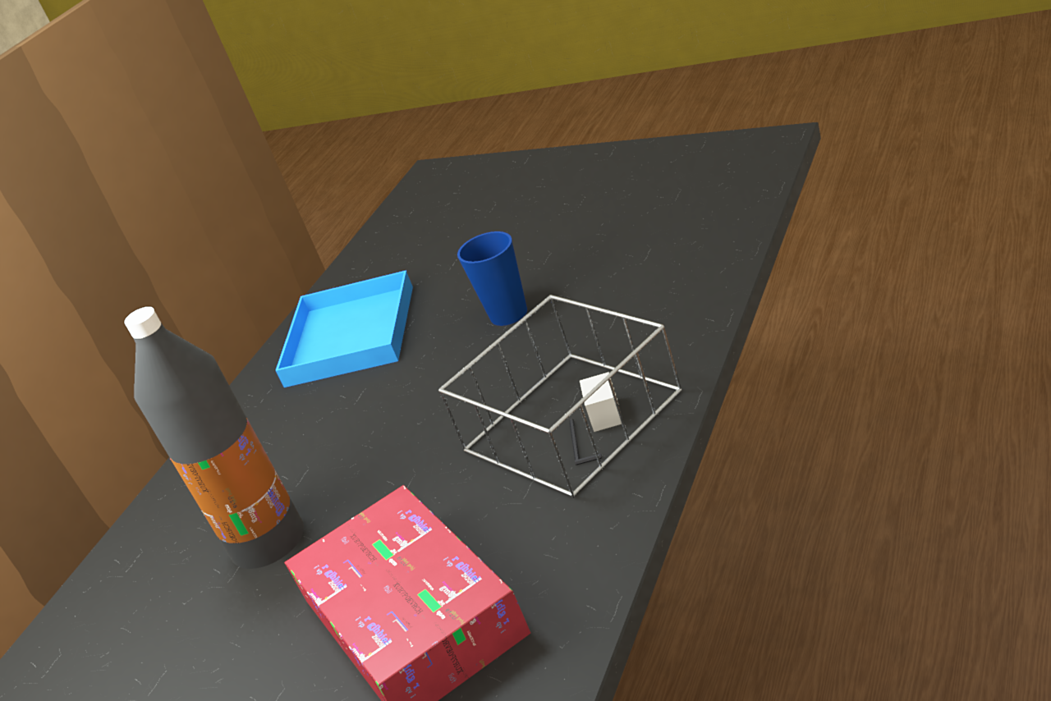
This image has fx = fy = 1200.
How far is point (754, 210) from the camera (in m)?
1.610
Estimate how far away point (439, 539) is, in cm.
116.4
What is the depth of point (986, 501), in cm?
205.2
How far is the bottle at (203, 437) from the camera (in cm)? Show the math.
True span ~ 8.6 cm
Endpoints: (170, 457), (244, 413)
Span in pixels = sqrt((244 - 170)**2 + (457 - 413)**2) = 86 px
Distance = focal length * true span / span in pixels = 1200 * 8.6 / 86 = 120.0 cm
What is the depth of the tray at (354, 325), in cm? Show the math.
True span ~ 17.6 cm
Endpoints: (285, 342), (406, 314)
Span in pixels = sqrt((406 - 285)**2 + (342 - 314)**2) = 124 px
Distance = focal length * true span / span in pixels = 1200 * 17.6 / 124 = 170.3 cm
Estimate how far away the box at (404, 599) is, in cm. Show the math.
True span ~ 14.8 cm
Endpoints: (341, 646), (471, 551)
Span in pixels = sqrt((471 - 341)**2 + (646 - 551)**2) = 161 px
Distance = focal length * true span / span in pixels = 1200 * 14.8 / 161 = 110.3 cm
